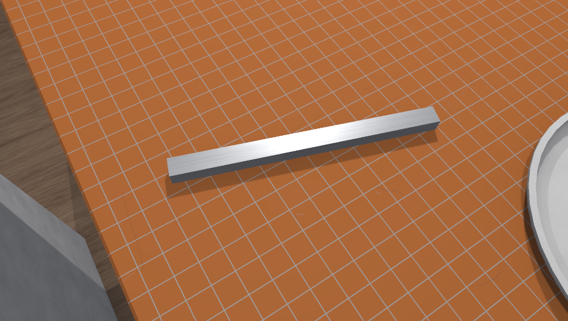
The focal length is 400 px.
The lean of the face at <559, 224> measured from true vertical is 90 deg.
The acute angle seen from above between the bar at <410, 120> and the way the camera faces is 71 deg.
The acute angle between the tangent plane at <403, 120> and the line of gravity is 90 deg.
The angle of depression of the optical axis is 61 deg.
